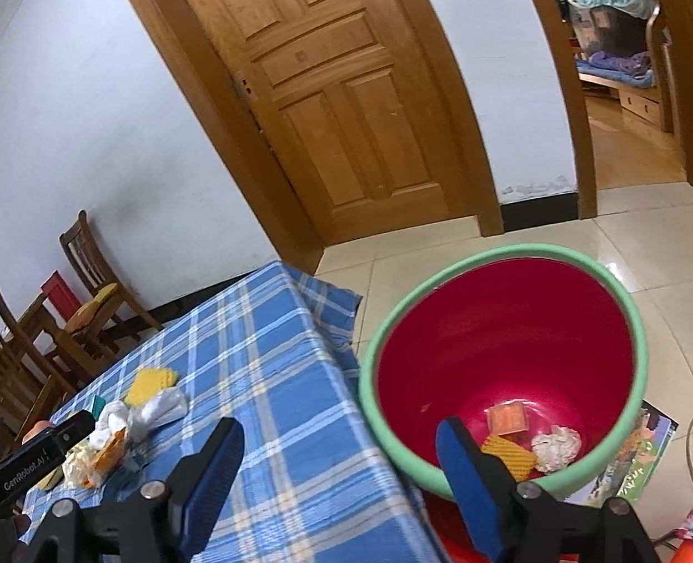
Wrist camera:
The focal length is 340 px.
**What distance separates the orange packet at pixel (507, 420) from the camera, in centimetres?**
38.1cm

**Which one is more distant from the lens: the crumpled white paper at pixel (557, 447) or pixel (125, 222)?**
pixel (125, 222)

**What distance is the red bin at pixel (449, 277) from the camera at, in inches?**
13.6in

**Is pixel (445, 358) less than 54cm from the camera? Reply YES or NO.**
YES

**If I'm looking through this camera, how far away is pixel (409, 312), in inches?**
13.2in

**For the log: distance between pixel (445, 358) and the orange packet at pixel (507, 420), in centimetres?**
12.9cm

